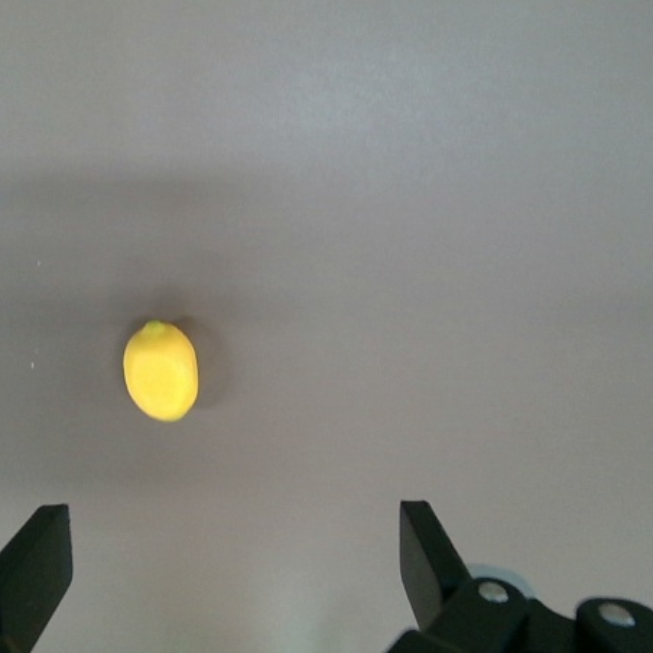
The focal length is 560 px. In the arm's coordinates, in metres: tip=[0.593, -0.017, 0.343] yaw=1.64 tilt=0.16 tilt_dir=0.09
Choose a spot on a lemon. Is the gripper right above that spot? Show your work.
Lemon: pixel (161, 364)
Where the gripper would land: (254, 271)
Gap right in the picture: about -0.078 m
Gap up in the picture: about -0.067 m
Picture right, in the arm's axes = (cos(yaw), sin(yaw)) = (cos(1.64), sin(1.64)) = (-0.069, 0.998)
Picture up, in the arm's axes = (-sin(yaw), cos(yaw)) = (-0.998, -0.069)
Move = gap right * picture right + gap up * picture up = -0.078 * (-0.069, 0.998) + (-0.067) * (-0.998, -0.069) = (0.072, -0.073) m
Target = tip + move = (0.593, -0.017) + (0.072, -0.073) = (0.665, -0.090) m
Length of the move = sqrt(0.072^2 + (-0.073)^2) = 0.103 m
Lined up (within 0.02 m)? 0.103 >= 0.02, so no
